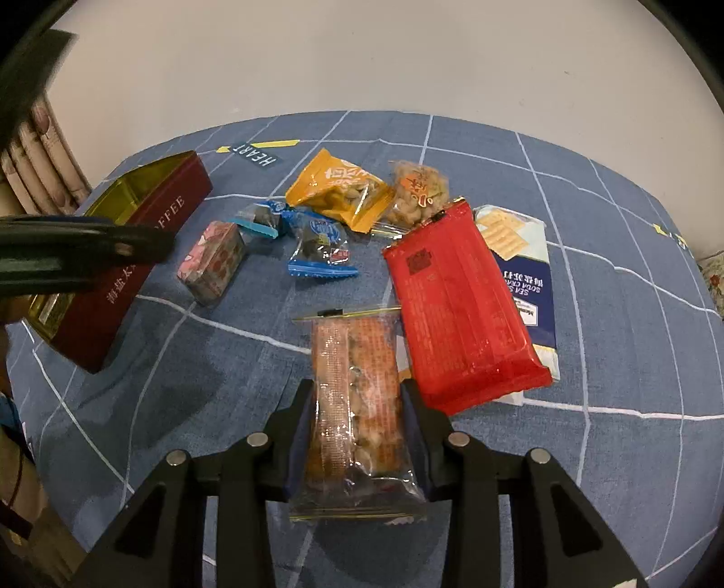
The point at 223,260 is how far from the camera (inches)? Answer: 6.3
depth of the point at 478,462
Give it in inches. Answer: 2.5
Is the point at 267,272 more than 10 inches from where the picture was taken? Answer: No.
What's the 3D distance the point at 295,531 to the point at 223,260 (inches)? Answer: 6.2
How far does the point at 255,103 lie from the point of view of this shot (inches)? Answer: 14.1
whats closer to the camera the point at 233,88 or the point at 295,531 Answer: point at 295,531
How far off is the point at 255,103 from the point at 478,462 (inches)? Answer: 21.3
